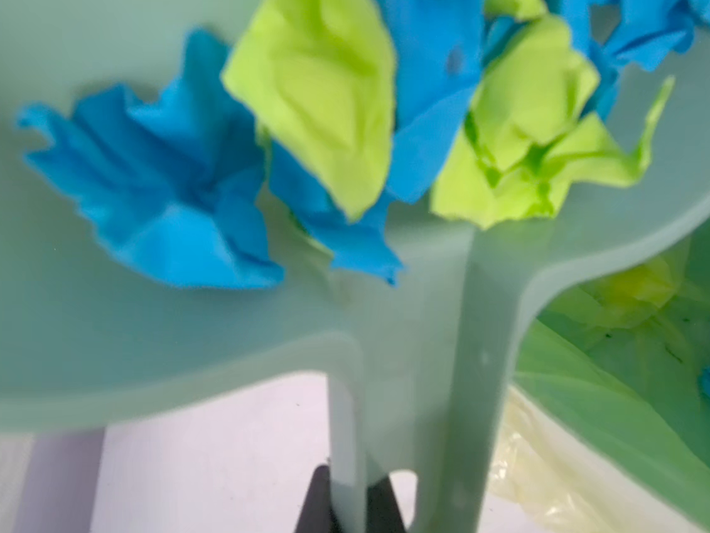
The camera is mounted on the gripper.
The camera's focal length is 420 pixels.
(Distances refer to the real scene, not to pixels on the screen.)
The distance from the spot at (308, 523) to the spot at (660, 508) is 75 mm.
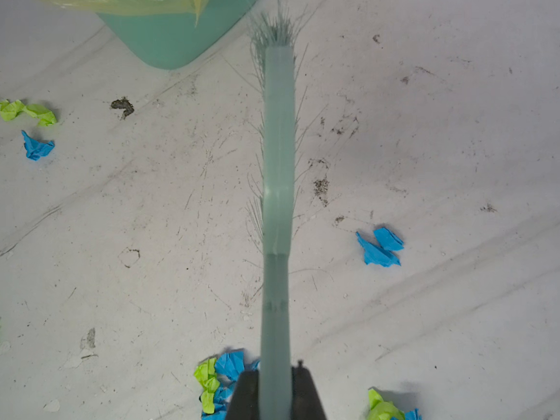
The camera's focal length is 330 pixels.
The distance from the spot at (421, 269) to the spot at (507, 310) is 76 mm.
